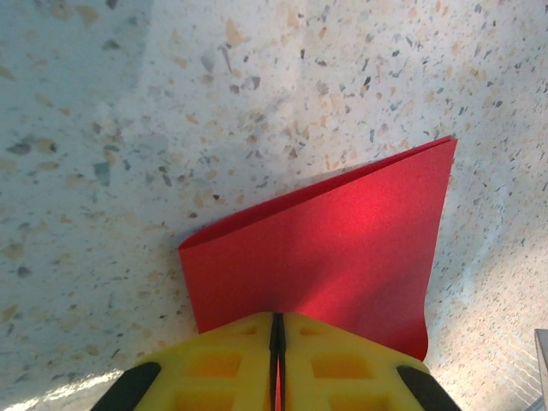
1. Could you estimate how much farther the red paper seen at 334,249 is from the camera than the point at 170,168?
Estimated 2.9 cm.
2. Verify: the speckled table seen at 128,128 has smaller depth from the camera than the point at 509,90.
Yes.
3. depth of the point at 150,318
Estimated at 7.6 cm.
4. Work out how much farther the point at 404,305 lies from the camera than the point at 70,352 does.
About 6.1 cm.
5. How far away does the point at 294,25 sit from the point where this was shot?
The depth is 6.6 cm.
6. From the viewpoint of this shot, is the point at 214,62 under 8 cm away?
Yes.
